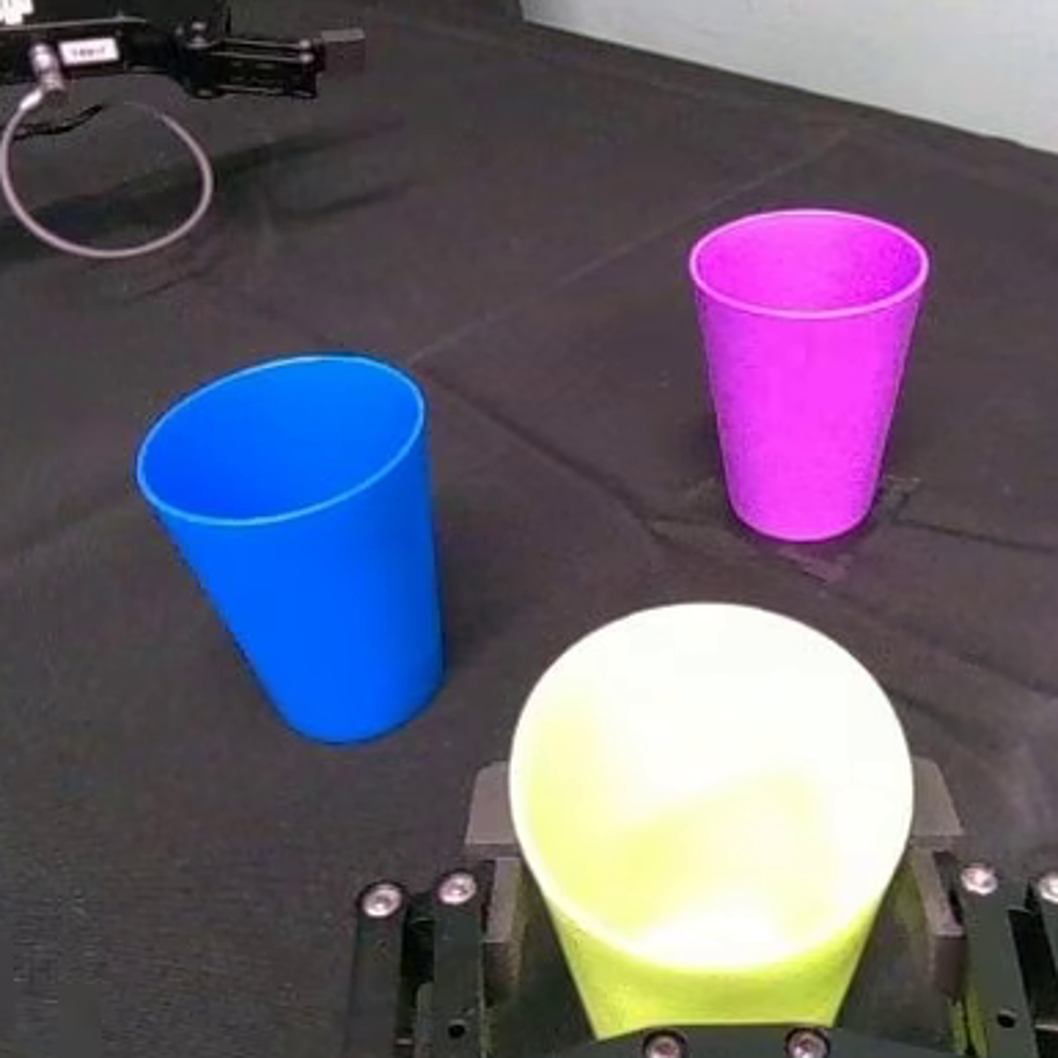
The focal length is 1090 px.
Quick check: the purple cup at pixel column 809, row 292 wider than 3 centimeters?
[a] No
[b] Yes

b

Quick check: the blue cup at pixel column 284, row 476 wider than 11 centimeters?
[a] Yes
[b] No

b

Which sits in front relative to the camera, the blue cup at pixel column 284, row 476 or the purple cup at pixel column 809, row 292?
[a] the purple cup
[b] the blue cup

b

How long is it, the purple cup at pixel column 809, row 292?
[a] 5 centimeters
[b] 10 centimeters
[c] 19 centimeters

b

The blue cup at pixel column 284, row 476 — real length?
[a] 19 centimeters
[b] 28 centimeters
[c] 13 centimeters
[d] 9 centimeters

d

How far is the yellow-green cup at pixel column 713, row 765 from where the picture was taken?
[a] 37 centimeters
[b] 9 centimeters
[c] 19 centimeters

c

